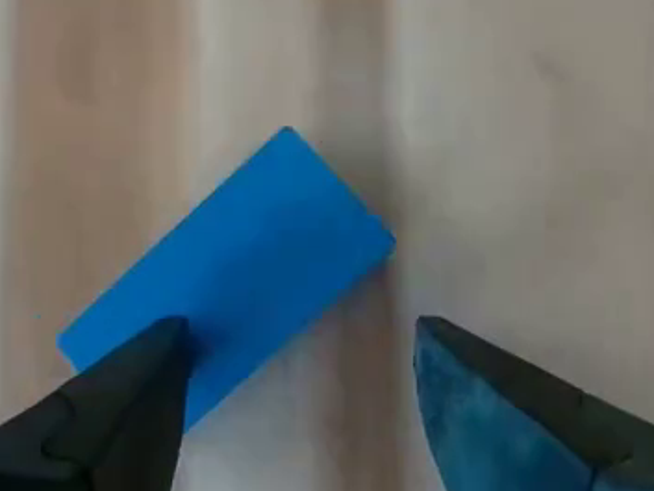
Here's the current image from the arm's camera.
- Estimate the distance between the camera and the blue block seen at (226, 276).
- 10.7 cm
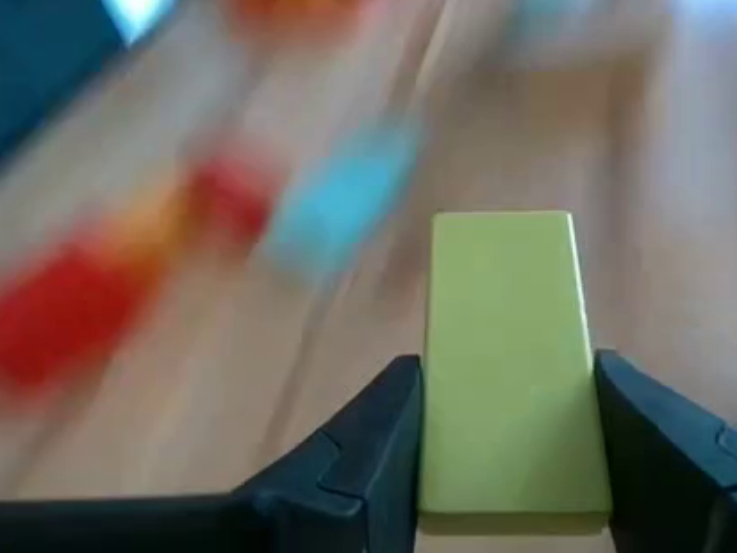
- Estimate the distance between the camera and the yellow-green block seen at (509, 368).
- 9.4 cm
